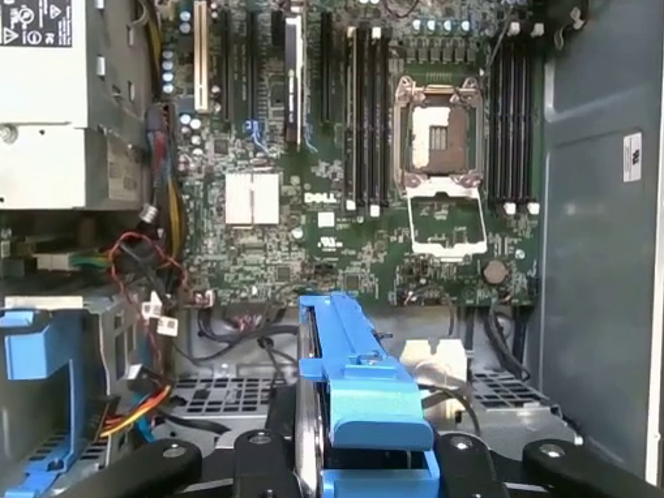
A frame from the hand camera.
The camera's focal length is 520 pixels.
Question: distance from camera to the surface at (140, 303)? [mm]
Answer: 368 mm

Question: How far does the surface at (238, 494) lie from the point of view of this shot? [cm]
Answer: 8.7 cm

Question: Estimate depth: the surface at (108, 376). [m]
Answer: 0.300 m

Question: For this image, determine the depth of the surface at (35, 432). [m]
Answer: 0.343 m

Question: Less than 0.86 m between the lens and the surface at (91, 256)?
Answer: Yes

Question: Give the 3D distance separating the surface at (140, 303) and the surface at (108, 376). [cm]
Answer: 7.7 cm

